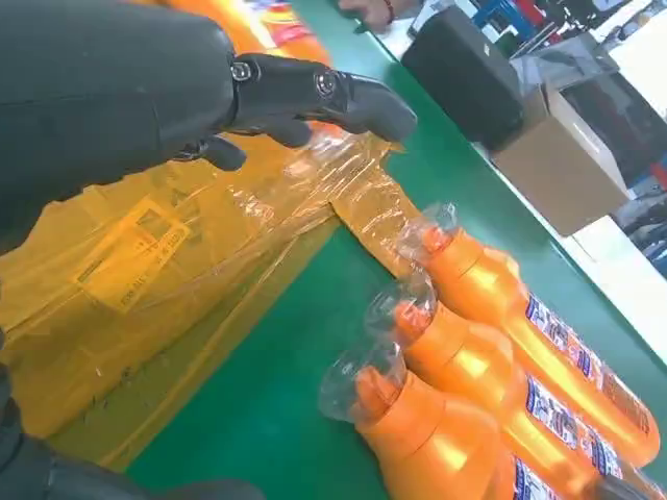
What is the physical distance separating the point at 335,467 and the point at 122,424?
126 mm

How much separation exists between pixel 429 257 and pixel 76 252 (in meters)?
0.270

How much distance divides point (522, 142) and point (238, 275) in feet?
2.032

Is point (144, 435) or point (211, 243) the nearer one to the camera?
point (144, 435)

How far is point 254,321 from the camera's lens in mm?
283

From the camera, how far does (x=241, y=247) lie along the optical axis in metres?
0.303

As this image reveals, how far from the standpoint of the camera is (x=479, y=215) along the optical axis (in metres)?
0.613

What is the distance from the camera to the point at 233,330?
0.269 meters

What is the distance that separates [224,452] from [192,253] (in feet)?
0.385

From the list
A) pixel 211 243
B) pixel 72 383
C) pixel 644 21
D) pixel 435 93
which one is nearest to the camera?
pixel 72 383

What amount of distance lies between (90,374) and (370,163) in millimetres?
351

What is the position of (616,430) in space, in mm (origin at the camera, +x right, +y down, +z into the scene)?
(237, 152, 380)

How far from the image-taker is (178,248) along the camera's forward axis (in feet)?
0.881

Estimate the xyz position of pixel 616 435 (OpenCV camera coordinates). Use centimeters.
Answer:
(23.7, 15.6, 38.0)

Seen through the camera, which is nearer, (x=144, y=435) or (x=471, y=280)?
(x=144, y=435)

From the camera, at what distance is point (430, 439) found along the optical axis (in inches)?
9.81

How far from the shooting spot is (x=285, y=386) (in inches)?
10.68

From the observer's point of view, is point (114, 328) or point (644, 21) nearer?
point (114, 328)

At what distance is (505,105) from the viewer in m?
0.724

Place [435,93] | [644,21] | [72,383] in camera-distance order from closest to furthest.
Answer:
[72,383] < [435,93] < [644,21]

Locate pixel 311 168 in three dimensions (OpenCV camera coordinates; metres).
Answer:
(-0.021, -0.074, 0.404)

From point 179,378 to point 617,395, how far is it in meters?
0.371

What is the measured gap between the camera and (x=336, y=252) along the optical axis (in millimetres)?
375
